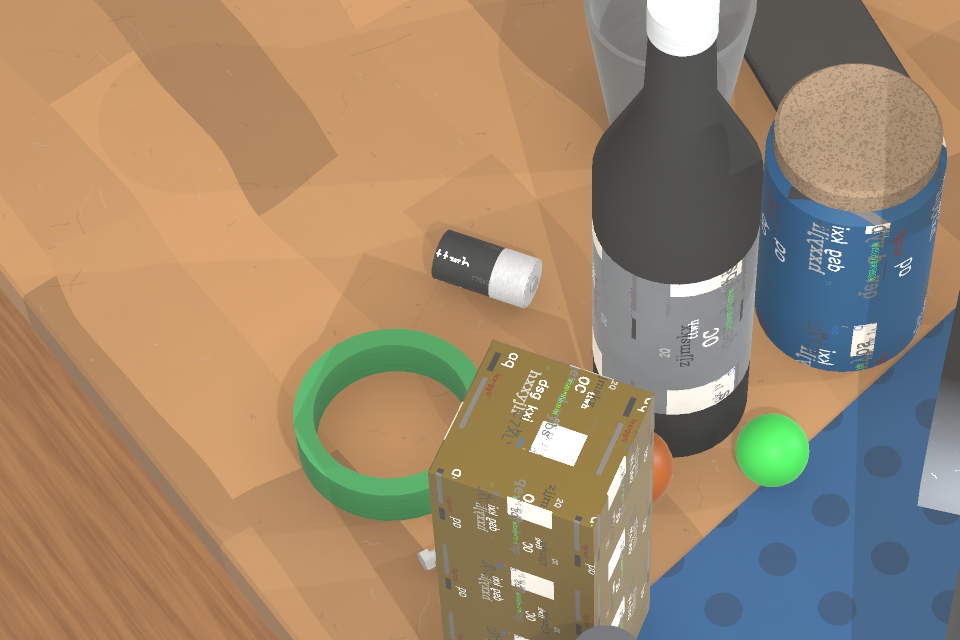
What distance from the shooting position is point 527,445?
1270 mm

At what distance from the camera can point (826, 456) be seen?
1486 mm

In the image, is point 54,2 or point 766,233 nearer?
point 766,233

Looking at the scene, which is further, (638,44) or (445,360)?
(638,44)

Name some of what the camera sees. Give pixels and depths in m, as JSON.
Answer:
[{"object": "jar", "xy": [849, 216], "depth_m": 1.403}, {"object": "bottle", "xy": [678, 236], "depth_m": 1.335}]

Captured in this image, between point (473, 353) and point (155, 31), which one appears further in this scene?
point (155, 31)

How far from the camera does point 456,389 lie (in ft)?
4.947

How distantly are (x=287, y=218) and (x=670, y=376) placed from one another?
0.252 metres

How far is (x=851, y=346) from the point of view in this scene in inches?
58.58

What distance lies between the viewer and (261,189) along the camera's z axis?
1.588 metres

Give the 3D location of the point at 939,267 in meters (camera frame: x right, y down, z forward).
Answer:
(0.232, -0.026, 1.546)

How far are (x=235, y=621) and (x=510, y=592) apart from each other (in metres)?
1.097

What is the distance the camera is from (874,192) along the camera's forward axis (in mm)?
1390

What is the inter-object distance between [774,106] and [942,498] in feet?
2.660

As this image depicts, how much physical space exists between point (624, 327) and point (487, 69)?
0.865 feet

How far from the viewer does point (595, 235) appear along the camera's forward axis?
1.382m

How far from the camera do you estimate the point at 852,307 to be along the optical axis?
1.459 meters

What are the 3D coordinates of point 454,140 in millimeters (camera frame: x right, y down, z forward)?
(-13, -94, 1601)
